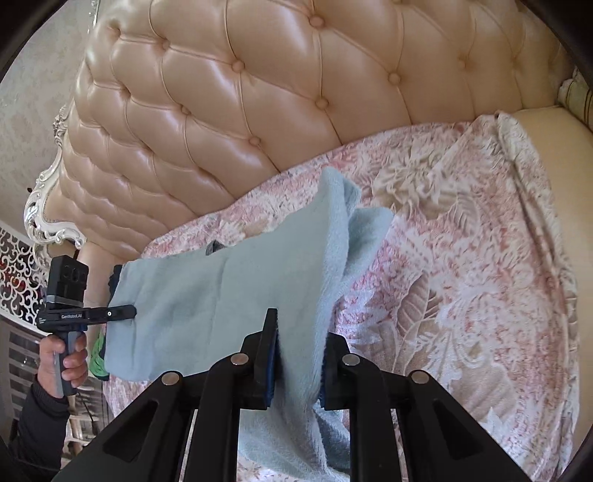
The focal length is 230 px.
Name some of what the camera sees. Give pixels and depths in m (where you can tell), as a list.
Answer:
- tufted beige headboard (259, 93): 0.291 m
- cloth (208, 297)

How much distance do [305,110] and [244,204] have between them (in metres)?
0.211

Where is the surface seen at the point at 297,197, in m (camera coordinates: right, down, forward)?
(0.006, -0.086, 0.334)

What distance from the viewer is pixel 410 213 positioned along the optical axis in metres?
0.216

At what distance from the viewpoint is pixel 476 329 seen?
5.23 inches

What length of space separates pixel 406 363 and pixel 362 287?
83 mm

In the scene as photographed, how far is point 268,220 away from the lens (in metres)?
0.339

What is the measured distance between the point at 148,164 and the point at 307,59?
394 mm

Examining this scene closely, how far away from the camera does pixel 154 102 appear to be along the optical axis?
0.288 m

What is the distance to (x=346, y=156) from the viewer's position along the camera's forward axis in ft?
1.092

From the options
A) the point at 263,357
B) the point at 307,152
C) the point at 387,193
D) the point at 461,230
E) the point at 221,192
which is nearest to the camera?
the point at 263,357

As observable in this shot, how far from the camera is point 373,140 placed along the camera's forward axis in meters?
0.318

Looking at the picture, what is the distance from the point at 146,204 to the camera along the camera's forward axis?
519mm

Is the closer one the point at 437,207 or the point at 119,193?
the point at 437,207

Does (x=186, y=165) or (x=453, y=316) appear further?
(x=186, y=165)

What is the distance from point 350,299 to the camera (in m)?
0.209

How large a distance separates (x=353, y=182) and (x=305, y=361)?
25.5 centimetres

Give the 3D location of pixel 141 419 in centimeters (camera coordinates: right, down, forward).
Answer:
(-4.7, 5.1, 4.5)
